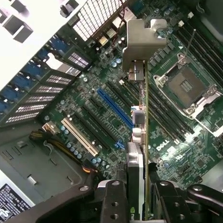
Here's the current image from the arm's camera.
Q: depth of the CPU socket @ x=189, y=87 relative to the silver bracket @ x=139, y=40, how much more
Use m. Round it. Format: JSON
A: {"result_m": 0.21}
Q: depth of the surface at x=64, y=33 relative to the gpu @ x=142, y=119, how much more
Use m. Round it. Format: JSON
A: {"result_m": 0.08}
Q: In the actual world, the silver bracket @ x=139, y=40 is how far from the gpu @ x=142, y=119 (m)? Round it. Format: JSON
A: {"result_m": 0.06}
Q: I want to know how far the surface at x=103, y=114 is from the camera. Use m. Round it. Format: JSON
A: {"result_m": 0.34}
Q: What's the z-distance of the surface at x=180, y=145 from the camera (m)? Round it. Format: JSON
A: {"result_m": 0.33}
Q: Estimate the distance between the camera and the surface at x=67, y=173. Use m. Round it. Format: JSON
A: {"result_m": 0.31}
